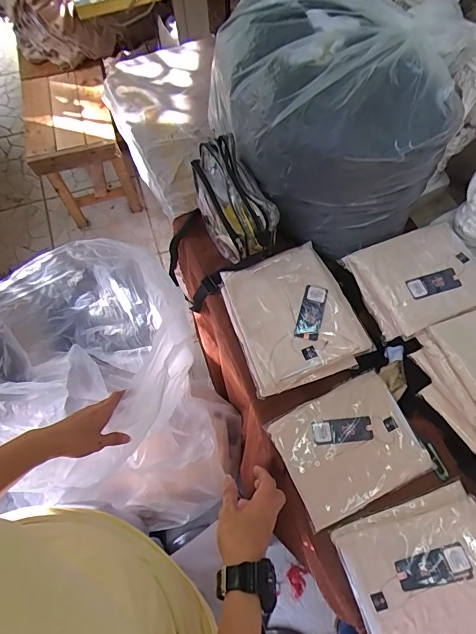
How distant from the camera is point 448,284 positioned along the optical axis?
0.81 m

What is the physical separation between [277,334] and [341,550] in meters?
0.41

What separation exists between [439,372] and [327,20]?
69.2 cm

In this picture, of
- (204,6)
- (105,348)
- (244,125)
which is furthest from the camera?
(204,6)

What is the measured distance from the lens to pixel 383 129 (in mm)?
685

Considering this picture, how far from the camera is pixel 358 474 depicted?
749mm

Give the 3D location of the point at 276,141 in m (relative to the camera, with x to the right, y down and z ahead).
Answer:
(0.072, -0.331, 0.740)

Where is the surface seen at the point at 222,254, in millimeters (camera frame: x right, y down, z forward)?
(-35, -142, 898)

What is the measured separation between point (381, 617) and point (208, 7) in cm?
175.0

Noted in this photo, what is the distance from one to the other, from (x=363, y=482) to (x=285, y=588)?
0.73 meters

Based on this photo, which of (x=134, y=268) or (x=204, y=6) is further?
(x=204, y=6)

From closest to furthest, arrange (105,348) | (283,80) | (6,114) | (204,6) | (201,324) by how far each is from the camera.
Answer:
(283,80)
(105,348)
(201,324)
(204,6)
(6,114)

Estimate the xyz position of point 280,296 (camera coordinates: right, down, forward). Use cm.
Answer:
(8.7, -4.1, 80.4)

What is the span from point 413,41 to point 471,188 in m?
0.32

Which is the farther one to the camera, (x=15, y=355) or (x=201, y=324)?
(x=201, y=324)

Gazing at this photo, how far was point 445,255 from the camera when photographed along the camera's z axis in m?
0.84

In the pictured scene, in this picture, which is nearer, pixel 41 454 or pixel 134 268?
pixel 41 454

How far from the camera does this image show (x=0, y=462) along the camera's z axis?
1.648 ft

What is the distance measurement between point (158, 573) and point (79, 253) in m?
0.67

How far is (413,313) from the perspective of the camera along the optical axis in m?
0.78

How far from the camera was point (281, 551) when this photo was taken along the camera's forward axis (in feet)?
4.17

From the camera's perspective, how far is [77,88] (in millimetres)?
1363

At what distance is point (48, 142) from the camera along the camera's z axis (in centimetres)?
134.6
